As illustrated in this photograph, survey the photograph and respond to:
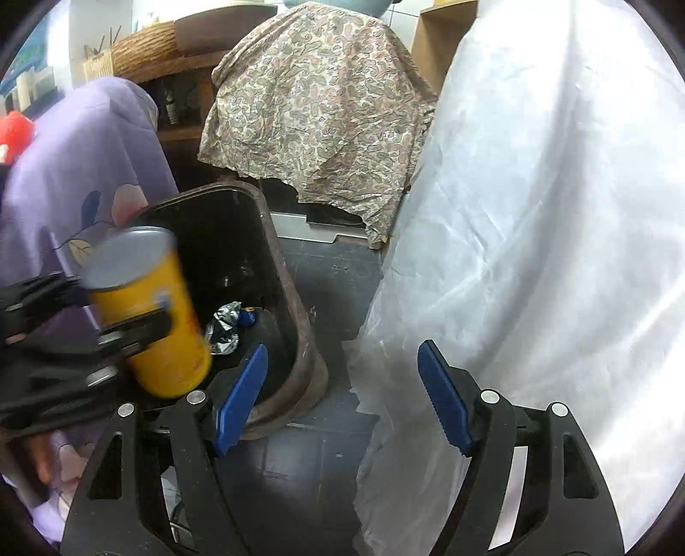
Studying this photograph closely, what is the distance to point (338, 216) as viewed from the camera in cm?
91.5

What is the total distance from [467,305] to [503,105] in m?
0.218

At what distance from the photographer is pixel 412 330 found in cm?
35.8

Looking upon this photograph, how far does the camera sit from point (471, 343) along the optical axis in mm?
234

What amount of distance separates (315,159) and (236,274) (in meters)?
0.368

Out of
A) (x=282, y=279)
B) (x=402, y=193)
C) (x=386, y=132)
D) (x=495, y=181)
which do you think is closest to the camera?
(x=495, y=181)

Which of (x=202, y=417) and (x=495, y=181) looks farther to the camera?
(x=495, y=181)

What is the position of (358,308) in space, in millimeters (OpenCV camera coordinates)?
(53, 105, 857)

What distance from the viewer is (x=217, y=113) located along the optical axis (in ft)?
1.879

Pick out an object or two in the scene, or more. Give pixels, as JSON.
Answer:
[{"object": "white plastic sheet", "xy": [535, 257]}, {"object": "small blue scrap", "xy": [247, 317]}, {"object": "woven basket", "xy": [146, 54]}, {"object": "crumpled silver foil wrapper", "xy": [225, 327]}]

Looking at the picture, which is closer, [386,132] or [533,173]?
[533,173]

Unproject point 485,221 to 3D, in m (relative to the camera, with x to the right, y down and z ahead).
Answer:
(0.148, -0.057, 0.240)

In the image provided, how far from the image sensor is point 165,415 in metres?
0.064

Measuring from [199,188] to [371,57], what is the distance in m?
0.476

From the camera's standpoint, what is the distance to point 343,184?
0.731 m

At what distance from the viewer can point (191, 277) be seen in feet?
1.435

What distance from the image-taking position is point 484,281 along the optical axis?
0.762 feet

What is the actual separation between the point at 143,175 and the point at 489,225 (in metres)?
0.462
